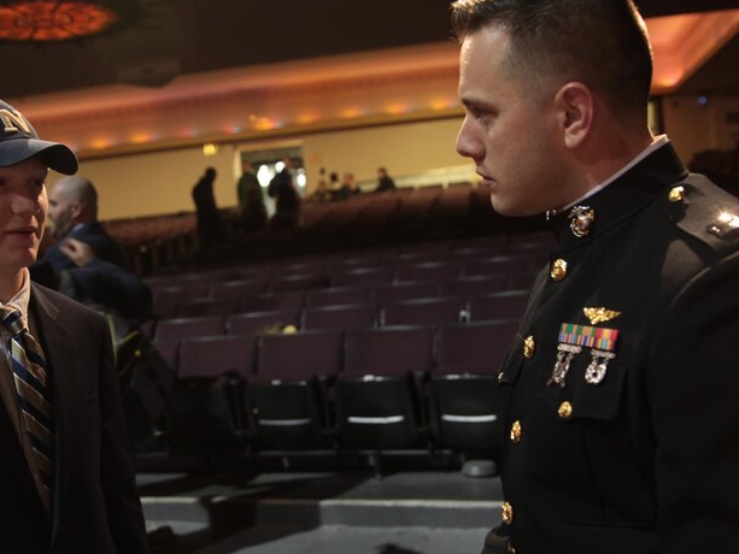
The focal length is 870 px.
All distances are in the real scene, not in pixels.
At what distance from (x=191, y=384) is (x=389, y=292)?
2.37 m

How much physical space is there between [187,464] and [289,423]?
36.9 inches

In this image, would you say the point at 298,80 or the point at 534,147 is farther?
the point at 298,80

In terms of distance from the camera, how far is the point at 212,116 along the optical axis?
69.4ft

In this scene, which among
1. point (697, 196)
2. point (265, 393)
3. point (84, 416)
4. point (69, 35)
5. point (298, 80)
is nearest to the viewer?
point (697, 196)

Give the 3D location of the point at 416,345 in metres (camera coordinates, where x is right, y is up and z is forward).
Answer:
(0.28, -0.42, 5.38)

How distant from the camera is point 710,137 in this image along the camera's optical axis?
23.1 m

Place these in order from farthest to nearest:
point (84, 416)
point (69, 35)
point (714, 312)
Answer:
point (69, 35) > point (84, 416) > point (714, 312)

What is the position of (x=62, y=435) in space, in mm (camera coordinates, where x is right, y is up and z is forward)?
(-507, -262, 1377)

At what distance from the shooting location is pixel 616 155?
106 centimetres

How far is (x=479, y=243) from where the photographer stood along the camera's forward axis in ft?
33.2

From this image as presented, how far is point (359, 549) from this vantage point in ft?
13.2

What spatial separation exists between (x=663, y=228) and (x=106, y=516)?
1.07 metres

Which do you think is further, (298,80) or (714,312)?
(298,80)

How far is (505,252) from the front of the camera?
878 centimetres

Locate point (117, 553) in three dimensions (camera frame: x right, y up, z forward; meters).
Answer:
(-0.46, -0.51, 1.53)

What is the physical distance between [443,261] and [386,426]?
13.2ft

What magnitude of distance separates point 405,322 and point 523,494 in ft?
17.2

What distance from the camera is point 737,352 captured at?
32.6 inches

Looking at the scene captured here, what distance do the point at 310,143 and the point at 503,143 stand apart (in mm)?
21025

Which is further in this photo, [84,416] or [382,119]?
[382,119]

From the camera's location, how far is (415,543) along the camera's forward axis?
404 centimetres

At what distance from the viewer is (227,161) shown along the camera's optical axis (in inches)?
858
